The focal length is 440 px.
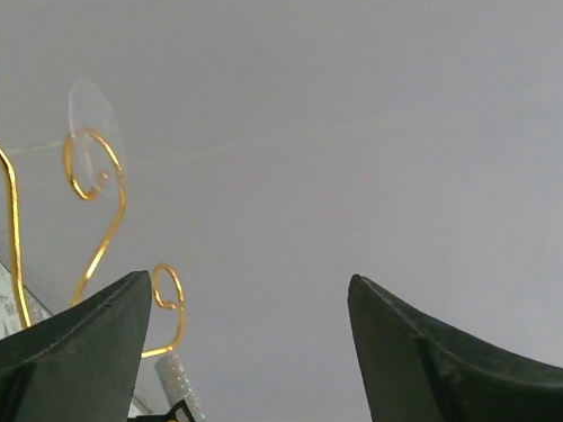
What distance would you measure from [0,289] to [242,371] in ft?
1.55

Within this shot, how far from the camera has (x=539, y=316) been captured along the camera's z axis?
74.7 centimetres

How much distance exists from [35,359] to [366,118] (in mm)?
446

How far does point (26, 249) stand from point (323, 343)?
51.6cm

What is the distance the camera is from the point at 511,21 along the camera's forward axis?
1.357 ft

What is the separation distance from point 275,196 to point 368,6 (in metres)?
0.24

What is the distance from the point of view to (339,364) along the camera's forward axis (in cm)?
84.9

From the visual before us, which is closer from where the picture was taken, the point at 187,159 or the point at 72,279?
the point at 187,159

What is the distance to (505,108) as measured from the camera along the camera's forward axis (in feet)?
1.56

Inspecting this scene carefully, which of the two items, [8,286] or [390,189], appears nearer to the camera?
[390,189]

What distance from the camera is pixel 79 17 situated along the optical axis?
39.2 centimetres

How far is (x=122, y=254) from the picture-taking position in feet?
2.01

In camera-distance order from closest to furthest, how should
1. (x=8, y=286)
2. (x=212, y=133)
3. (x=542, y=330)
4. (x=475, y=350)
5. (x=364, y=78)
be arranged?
(x=475, y=350), (x=364, y=78), (x=212, y=133), (x=8, y=286), (x=542, y=330)

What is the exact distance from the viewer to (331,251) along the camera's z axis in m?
0.63

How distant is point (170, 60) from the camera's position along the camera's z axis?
1.396 ft

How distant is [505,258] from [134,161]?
52.2 cm

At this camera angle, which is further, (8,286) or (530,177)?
(8,286)

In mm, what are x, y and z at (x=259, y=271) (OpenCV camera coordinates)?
(-33, 91, 653)

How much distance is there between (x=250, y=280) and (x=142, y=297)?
0.53 m

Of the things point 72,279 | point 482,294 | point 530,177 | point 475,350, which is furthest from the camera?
point 482,294

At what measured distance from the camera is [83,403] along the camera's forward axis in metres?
0.09

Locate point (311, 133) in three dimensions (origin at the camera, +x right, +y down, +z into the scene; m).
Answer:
(0.032, -0.084, 0.491)

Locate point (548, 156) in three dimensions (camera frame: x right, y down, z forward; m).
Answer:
(0.301, -0.060, 0.518)
